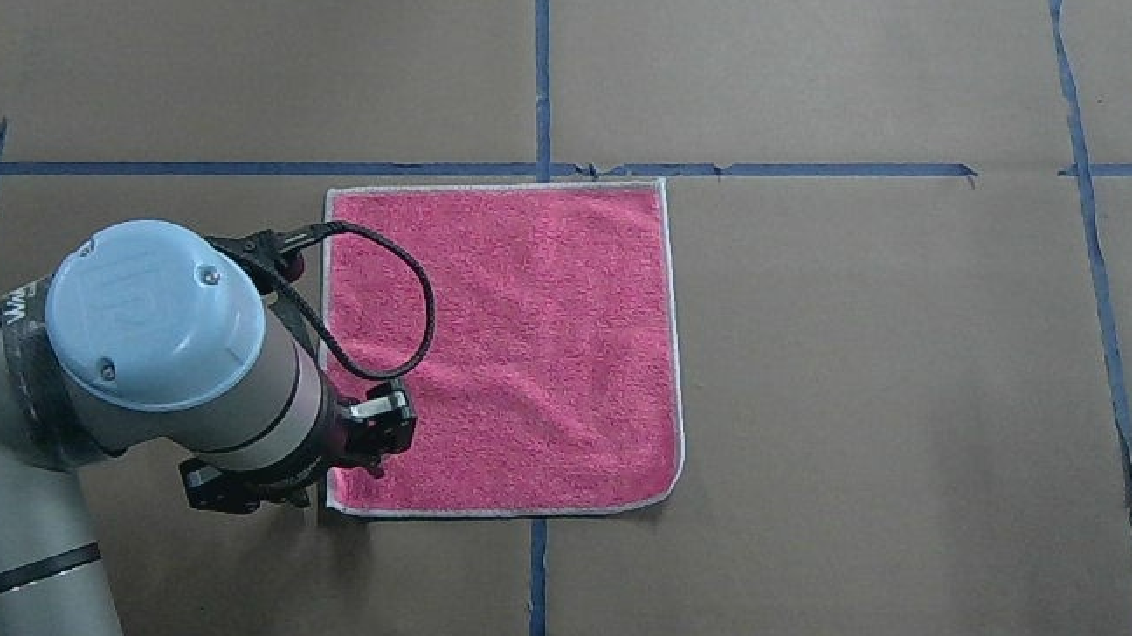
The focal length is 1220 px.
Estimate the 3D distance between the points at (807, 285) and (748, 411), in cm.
10.3
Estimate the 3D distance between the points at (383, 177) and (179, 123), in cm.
15.9
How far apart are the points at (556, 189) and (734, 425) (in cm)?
21.5
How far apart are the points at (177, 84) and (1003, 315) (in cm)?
63.0
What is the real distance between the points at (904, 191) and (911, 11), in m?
0.155
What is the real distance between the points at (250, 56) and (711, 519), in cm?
48.9
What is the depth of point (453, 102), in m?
0.919
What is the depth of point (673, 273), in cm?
86.8
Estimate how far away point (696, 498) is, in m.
0.814
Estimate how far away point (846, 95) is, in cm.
92.5
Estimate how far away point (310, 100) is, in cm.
91.9
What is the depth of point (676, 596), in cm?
79.1
